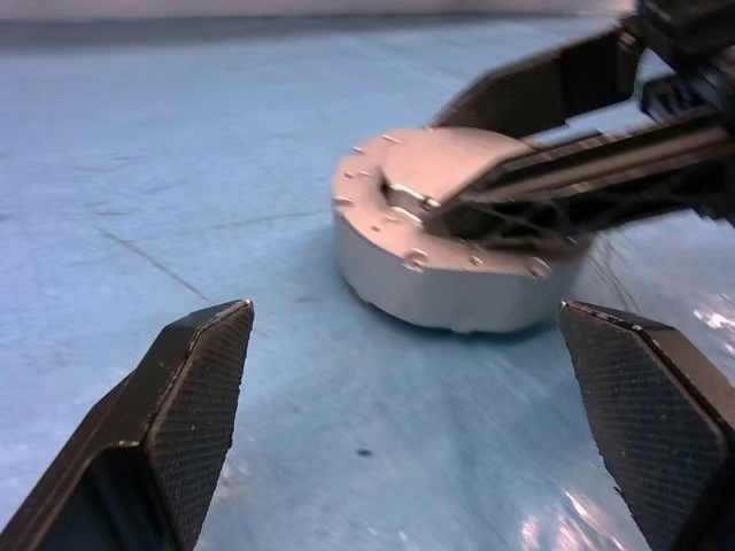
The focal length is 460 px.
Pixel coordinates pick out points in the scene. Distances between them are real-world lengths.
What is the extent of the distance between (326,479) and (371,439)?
1.8 centimetres

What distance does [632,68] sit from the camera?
0.161 m

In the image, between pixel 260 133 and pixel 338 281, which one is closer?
pixel 338 281

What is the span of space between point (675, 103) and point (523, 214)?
0.195 feet

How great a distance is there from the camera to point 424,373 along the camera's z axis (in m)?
0.151

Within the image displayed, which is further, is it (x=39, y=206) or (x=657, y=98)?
(x=39, y=206)

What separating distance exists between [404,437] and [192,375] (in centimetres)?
8.0

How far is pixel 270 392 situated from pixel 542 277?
9.1 centimetres

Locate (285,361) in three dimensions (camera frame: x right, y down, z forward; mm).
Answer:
(-27, 27, 149)

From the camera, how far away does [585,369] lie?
9.4cm

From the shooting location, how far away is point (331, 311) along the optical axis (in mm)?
168

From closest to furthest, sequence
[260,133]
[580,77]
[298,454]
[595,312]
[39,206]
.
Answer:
[595,312] < [298,454] < [580,77] < [39,206] < [260,133]

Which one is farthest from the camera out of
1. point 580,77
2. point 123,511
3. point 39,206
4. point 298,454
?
point 39,206

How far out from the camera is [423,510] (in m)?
0.118

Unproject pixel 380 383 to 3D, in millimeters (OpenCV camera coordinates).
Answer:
(4, 34, 146)

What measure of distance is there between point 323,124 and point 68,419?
0.234 m

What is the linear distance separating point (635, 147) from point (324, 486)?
11.9cm

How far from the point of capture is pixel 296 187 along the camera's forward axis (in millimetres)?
237

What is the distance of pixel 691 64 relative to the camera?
0.417 feet

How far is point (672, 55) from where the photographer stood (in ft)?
0.432

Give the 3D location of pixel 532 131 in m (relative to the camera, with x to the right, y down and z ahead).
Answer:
(0.065, -0.059, 0.178)

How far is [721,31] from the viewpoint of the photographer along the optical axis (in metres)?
0.126

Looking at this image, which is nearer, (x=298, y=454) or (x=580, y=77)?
(x=298, y=454)
